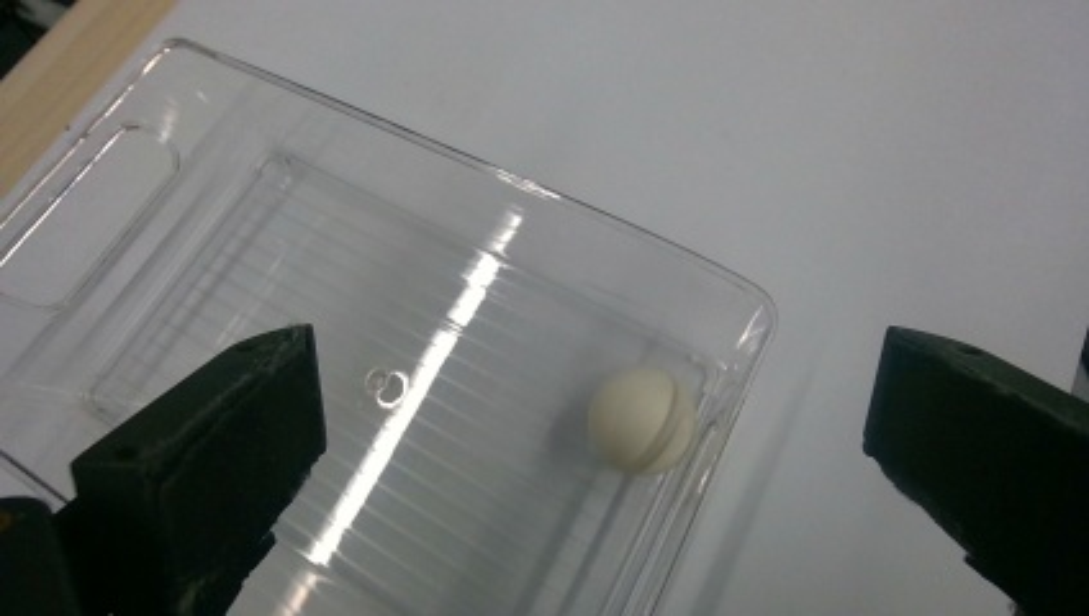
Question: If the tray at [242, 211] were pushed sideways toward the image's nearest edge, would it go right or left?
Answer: left

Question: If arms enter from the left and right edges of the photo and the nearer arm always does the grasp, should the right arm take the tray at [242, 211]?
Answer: no

